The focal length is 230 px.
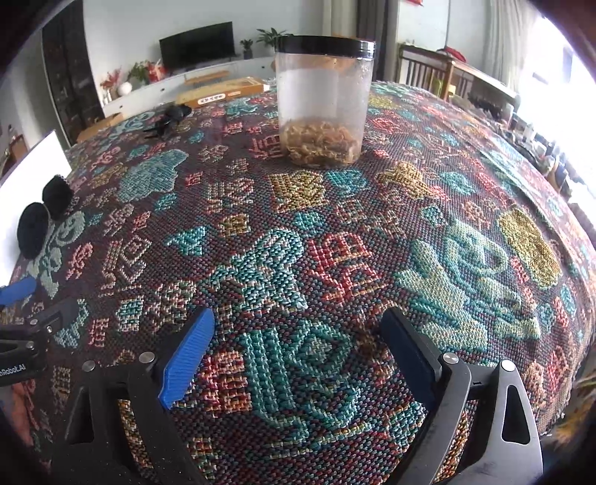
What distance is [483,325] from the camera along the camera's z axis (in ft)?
0.337

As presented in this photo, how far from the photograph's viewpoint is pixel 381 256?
13.7cm

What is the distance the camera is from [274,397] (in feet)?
0.293

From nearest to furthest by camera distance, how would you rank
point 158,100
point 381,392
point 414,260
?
1. point 381,392
2. point 414,260
3. point 158,100

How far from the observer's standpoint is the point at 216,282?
0.128 metres

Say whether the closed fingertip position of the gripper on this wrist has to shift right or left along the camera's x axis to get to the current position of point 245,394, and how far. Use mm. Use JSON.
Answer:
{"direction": "left", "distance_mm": 24}

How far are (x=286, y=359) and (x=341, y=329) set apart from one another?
3.2 centimetres

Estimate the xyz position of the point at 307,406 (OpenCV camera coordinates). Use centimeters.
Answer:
(0.6, 7.2, 8.6)

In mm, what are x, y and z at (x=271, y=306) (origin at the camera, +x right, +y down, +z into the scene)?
(-12, 31, 118)

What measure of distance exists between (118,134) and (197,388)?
1.667 feet

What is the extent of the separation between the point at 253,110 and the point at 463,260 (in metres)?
0.336

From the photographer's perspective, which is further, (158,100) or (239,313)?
(158,100)

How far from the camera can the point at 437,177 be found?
197 millimetres

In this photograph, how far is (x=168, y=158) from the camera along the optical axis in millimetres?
226

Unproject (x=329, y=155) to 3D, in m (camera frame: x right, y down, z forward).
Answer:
(0.030, -0.080, 0.190)

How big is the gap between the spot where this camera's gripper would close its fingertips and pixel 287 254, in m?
0.034

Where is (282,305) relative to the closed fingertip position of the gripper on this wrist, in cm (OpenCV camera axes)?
(-0.8, -0.6, -1.0)

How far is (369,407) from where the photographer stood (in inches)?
3.31

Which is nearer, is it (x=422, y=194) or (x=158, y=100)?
(x=422, y=194)

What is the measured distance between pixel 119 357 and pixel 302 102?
0.221m

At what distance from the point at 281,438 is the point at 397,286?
10.2 centimetres

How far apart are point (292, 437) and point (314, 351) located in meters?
0.044

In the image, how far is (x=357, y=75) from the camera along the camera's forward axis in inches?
5.36

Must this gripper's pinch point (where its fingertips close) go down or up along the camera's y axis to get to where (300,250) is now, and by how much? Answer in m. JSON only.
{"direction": "up", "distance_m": 0.034}

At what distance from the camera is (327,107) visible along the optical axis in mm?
157

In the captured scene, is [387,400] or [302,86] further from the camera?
[302,86]

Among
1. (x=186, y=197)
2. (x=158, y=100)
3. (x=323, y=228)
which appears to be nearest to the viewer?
(x=323, y=228)
